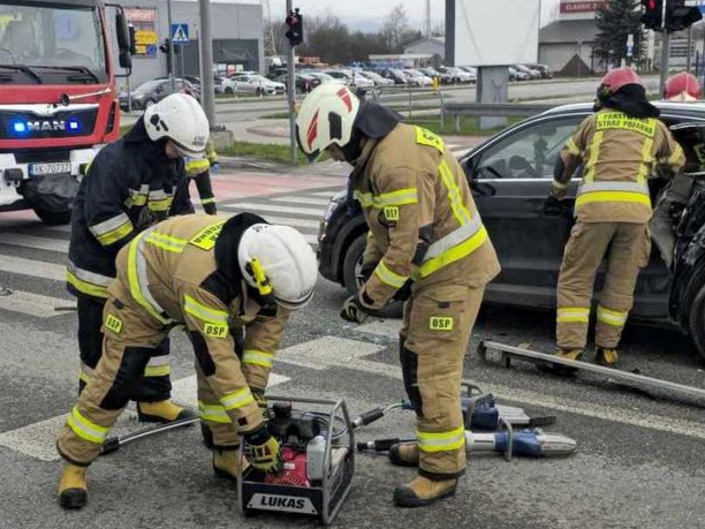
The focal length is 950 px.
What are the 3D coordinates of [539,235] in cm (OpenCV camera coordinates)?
(137, -21, 691)

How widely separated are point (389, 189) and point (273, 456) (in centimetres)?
127

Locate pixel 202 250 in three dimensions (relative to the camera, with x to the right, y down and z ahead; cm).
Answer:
(-62, -6, 395)

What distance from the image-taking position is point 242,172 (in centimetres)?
1960

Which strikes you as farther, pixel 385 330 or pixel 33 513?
pixel 385 330

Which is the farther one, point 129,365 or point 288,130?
point 288,130

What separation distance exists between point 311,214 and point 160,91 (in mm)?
24134

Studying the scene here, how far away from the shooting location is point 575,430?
5.25m

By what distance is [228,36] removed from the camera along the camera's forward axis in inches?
2889

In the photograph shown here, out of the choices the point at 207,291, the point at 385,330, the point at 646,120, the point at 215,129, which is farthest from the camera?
the point at 215,129

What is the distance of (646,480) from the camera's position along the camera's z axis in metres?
4.56

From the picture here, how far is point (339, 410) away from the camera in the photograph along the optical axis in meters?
4.58

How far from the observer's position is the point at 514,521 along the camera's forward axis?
416 centimetres

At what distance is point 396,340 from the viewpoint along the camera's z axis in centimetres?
713

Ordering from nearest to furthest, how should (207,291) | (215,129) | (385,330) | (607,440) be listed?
(207,291), (607,440), (385,330), (215,129)

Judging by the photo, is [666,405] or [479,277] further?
[666,405]

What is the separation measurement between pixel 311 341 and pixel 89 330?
226cm

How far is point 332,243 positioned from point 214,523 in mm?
4029

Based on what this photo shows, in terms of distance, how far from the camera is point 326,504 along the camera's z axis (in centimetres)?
407

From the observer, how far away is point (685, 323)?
6235 millimetres

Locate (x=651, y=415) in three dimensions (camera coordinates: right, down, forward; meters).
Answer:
(1.73, 0.87, 5.46)

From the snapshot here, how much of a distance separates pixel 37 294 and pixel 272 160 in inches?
505

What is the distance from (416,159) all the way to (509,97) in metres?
40.2
